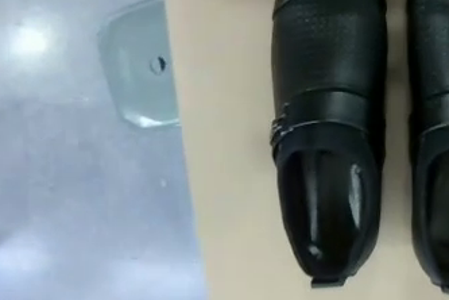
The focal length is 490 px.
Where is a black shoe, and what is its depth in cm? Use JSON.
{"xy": [329, 57], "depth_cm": 31.0}
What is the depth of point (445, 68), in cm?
28.7
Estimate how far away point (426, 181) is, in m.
0.300
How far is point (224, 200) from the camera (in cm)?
45.1
